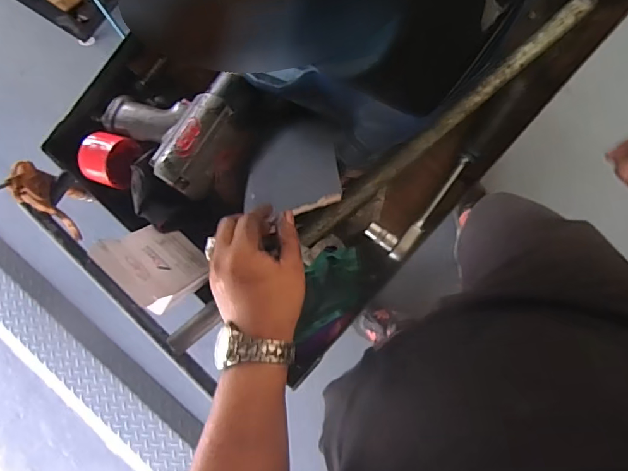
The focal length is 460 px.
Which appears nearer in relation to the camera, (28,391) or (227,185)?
(227,185)

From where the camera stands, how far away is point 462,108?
1.680 ft

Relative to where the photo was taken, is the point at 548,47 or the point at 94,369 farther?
the point at 94,369

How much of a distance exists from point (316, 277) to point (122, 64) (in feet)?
1.255

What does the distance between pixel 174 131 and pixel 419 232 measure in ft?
1.008

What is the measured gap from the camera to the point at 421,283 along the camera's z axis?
1301 millimetres

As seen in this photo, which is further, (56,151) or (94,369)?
(94,369)

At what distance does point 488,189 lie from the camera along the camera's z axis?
165.9cm

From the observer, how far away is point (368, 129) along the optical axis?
0.482 m

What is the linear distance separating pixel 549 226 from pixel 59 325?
4.916 ft

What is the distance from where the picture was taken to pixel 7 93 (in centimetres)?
150.6

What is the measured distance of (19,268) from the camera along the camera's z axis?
149.3cm

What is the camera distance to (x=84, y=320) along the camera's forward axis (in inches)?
59.73

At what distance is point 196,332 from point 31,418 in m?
1.416

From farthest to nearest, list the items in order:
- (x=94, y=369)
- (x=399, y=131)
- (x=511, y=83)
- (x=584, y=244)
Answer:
(x=94, y=369) > (x=584, y=244) > (x=511, y=83) > (x=399, y=131)

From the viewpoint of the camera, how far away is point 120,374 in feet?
4.827

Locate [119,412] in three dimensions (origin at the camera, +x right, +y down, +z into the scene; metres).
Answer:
(-0.630, 0.573, 1.458)

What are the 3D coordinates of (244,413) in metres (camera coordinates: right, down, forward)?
(-0.057, 0.146, 0.374)

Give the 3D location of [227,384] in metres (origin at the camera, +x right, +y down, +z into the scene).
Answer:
(-0.073, 0.126, 0.384)

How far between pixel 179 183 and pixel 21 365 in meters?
1.432

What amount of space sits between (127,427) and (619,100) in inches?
81.13

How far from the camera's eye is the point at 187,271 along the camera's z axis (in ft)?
1.690

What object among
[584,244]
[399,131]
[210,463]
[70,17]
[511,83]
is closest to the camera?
[210,463]
